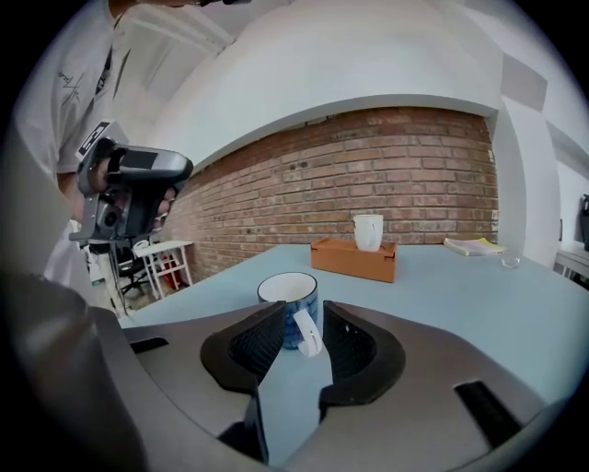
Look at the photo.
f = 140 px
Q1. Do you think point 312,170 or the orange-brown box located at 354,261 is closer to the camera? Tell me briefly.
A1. That would be the orange-brown box located at 354,261.

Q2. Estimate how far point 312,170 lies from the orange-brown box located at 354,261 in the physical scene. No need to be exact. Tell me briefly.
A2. It comes to 53 cm.

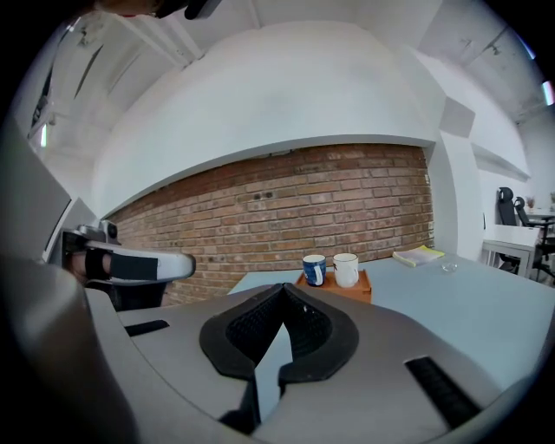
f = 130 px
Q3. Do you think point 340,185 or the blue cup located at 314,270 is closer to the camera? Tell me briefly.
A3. That would be the blue cup located at 314,270.

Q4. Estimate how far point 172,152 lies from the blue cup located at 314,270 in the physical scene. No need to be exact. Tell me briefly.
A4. It comes to 106 cm.

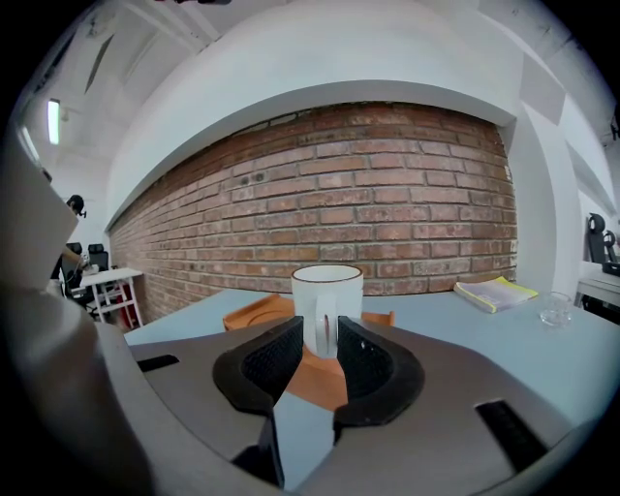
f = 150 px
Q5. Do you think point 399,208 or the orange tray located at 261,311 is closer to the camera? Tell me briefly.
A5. That would be the orange tray located at 261,311.

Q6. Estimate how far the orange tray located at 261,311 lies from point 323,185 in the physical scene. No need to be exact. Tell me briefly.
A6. It comes to 40 cm.

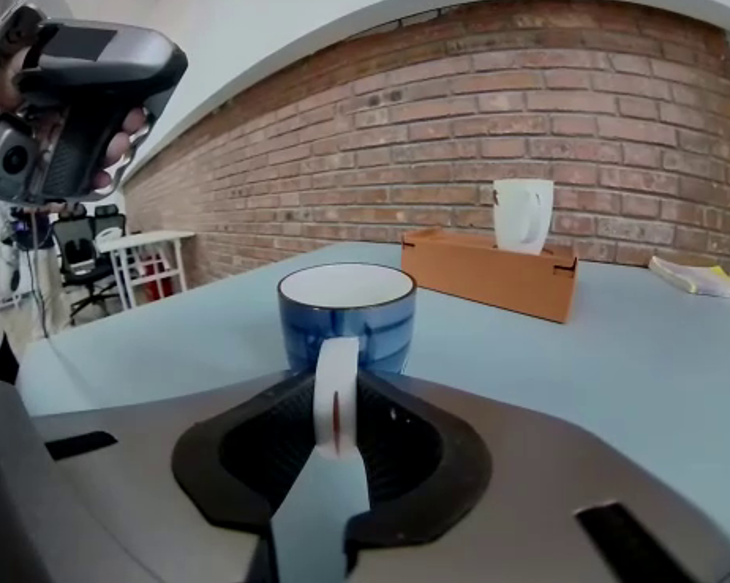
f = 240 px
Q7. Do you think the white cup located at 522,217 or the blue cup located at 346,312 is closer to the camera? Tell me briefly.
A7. That would be the blue cup.

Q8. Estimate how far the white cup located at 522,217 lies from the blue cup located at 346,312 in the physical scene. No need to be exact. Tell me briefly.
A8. It comes to 26 cm.

